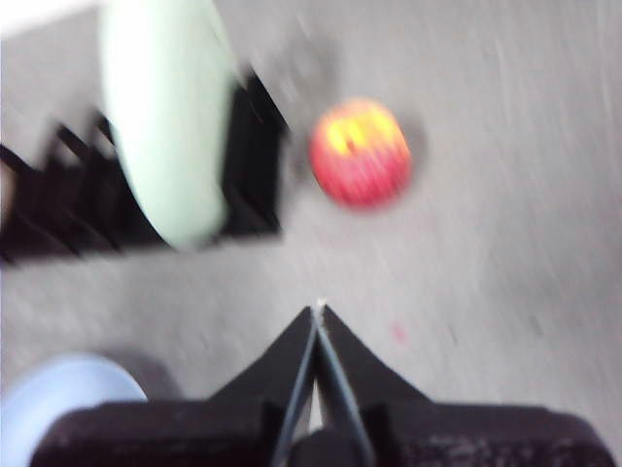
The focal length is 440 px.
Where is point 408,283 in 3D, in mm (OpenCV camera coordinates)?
(67, 38, 325)

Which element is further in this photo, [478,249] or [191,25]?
[478,249]

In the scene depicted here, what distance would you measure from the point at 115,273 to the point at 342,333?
373mm

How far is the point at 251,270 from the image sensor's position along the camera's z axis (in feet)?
1.227

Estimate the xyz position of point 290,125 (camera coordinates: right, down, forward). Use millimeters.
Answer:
(-28, -105, 429)

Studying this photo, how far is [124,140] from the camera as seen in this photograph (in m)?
0.239

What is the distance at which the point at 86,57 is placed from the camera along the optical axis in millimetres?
597

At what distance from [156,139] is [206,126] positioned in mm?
58

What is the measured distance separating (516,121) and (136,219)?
344 millimetres

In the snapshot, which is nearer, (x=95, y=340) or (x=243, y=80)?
(x=243, y=80)

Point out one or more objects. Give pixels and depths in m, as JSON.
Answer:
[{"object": "table", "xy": [487, 244], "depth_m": 0.317}, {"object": "plate rack", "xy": [86, 208], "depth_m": 0.399}, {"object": "blue plate", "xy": [63, 403], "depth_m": 0.369}, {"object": "apple", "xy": [361, 152], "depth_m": 0.321}, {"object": "pale green plate", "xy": [166, 127], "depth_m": 0.250}]

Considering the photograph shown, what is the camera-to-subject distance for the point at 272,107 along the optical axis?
1.302ft

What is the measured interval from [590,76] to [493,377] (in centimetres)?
24.7

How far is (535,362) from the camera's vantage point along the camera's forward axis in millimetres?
277

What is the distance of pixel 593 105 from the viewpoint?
1.097ft

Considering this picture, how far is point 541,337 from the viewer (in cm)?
28.2

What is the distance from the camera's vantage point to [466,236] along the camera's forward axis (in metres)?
0.325

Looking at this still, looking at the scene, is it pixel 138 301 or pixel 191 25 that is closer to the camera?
pixel 191 25
